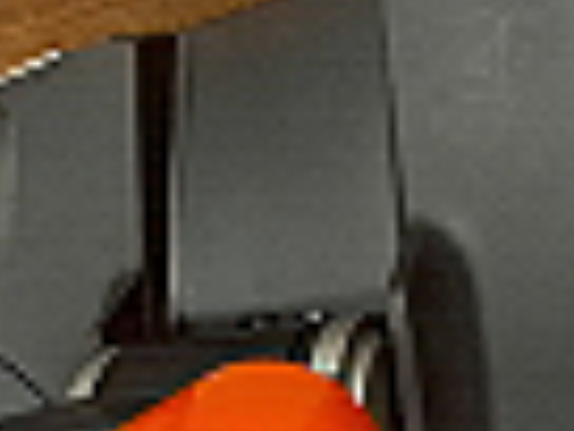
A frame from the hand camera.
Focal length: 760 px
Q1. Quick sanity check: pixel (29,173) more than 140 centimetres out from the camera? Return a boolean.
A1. false

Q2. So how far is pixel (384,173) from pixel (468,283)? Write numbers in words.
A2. eleven centimetres

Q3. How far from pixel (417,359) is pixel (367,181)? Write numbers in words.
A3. fifteen centimetres

